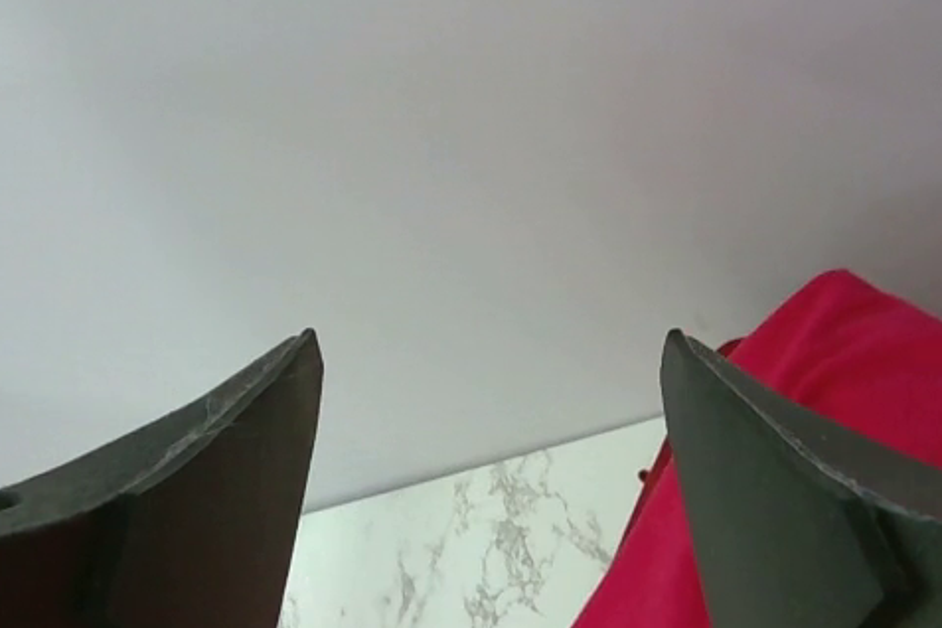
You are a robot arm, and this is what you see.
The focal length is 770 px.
the red cloth at (941,393) horizontal side vs hand ... right
TCP approach distance the red cloth at (941,393) ... 3.0 centimetres
